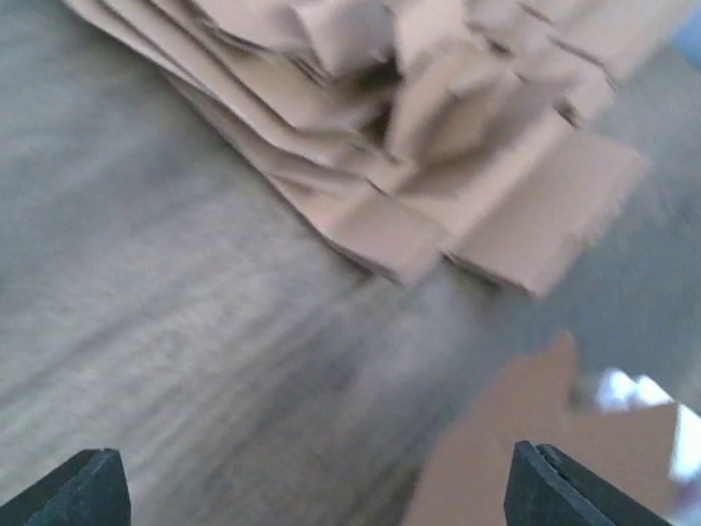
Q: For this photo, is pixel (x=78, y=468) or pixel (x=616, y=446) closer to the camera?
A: pixel (x=78, y=468)
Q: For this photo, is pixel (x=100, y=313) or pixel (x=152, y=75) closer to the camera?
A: pixel (x=100, y=313)
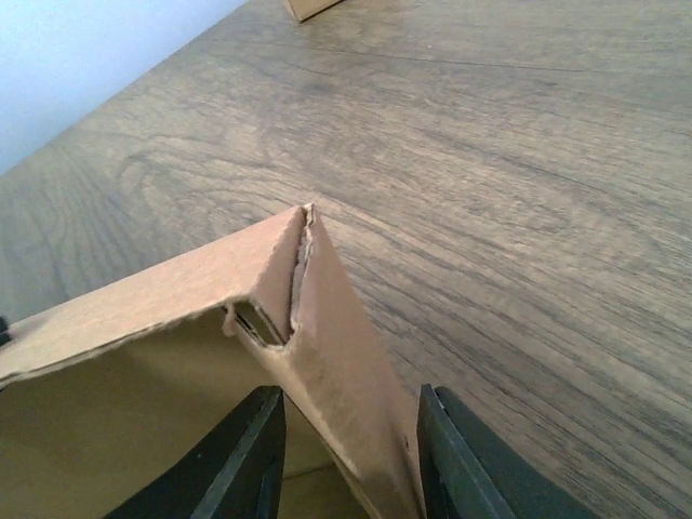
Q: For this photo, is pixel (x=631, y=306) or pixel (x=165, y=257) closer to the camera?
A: pixel (x=631, y=306)
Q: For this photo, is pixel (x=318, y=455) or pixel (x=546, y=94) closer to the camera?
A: pixel (x=318, y=455)
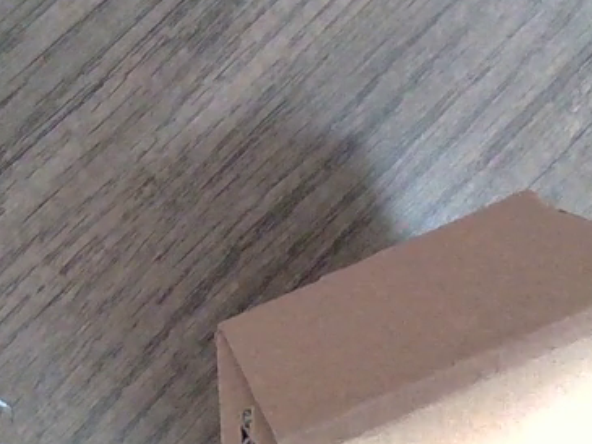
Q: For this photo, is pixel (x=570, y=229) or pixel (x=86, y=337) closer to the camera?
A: pixel (x=570, y=229)
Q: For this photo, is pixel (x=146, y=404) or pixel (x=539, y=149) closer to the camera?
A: pixel (x=146, y=404)
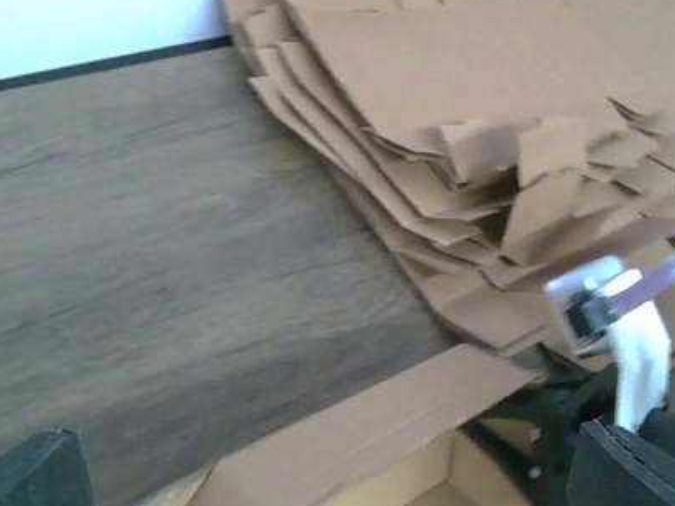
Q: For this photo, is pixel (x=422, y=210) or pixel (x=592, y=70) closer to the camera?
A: pixel (x=422, y=210)
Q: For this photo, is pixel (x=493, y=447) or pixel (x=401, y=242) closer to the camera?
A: pixel (x=493, y=447)
